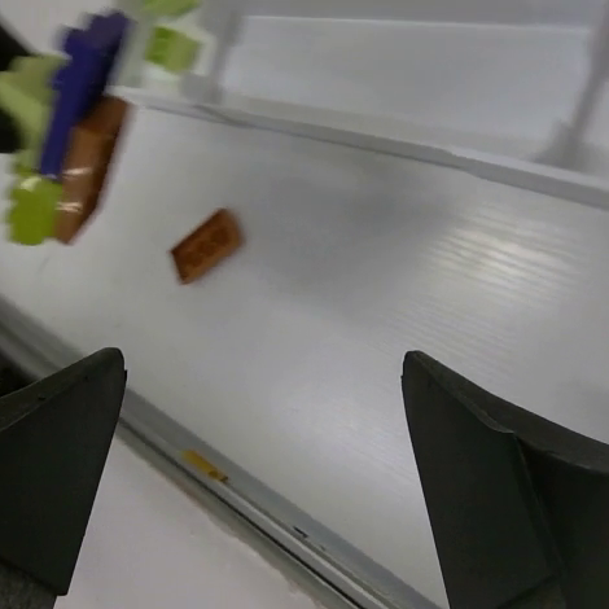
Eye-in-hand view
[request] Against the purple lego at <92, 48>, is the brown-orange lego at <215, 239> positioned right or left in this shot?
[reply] right
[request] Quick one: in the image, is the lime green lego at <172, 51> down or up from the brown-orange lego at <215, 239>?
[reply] up
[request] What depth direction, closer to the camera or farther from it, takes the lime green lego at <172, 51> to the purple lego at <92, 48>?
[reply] closer
